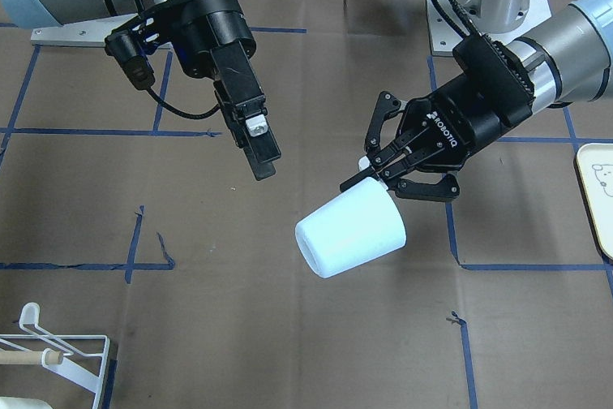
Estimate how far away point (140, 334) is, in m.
0.794
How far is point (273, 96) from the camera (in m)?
1.006
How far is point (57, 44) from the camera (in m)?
1.040
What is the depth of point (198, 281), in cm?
83.5
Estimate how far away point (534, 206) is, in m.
0.926
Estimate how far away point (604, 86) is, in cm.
66.2
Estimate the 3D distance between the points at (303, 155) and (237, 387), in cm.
38.1
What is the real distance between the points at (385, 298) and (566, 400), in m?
0.281
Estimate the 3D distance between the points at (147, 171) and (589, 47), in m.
0.686
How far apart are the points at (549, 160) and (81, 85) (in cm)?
82.9
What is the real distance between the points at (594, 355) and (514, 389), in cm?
13.1
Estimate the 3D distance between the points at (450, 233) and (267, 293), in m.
0.300
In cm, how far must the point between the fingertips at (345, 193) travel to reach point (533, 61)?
21.5
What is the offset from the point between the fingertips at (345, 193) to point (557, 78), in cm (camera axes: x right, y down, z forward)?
20.5, -11.1, -0.1
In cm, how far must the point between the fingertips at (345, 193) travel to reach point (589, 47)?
27.5
